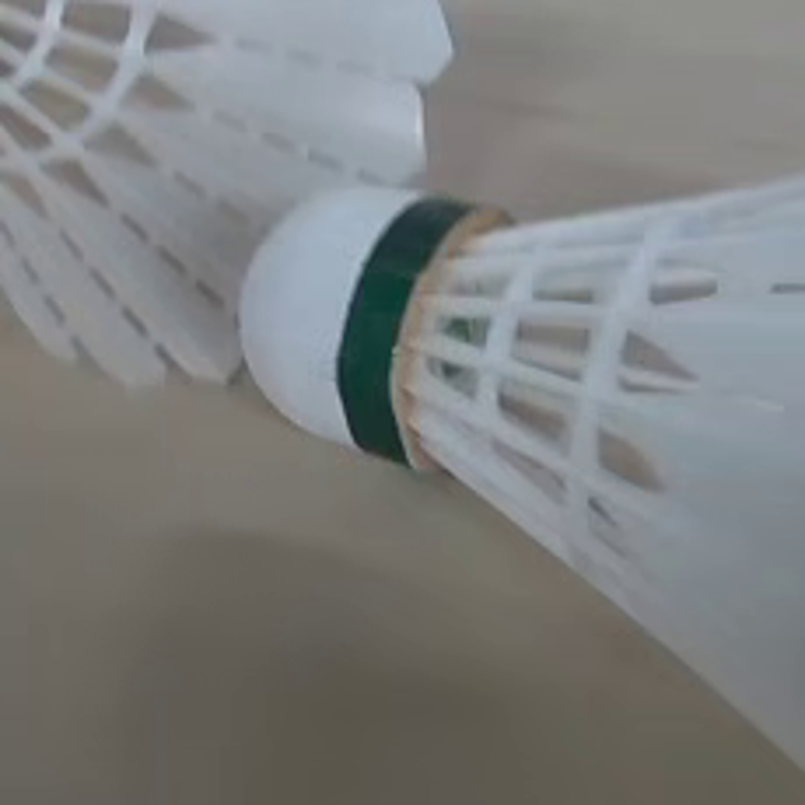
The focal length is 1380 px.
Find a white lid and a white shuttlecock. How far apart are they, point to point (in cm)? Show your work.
White lid: pixel (302, 274), depth ≈ 12.7 cm
White shuttlecock: pixel (148, 12), depth ≈ 15.0 cm
Offset across the image ≈ 3.6 cm
Depth offset = 15.0 - 12.7 = 2.3 cm
Straight-line distance = √(offset across the image² + depth offset²) = √(3.6² + 2.3²) = 4.3 cm
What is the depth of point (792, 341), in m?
0.089
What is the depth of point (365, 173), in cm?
15.2
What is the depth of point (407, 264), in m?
0.119
